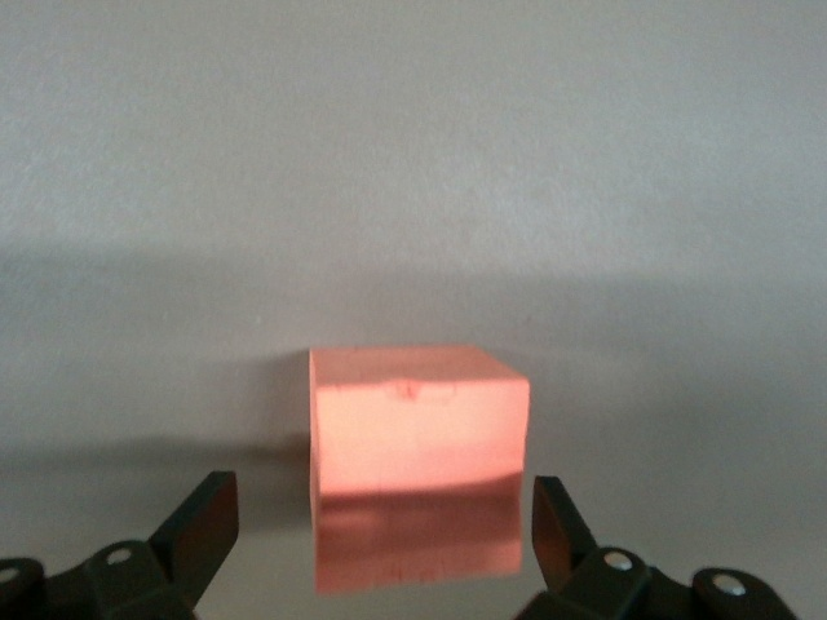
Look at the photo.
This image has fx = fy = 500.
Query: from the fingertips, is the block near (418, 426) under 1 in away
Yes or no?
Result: no
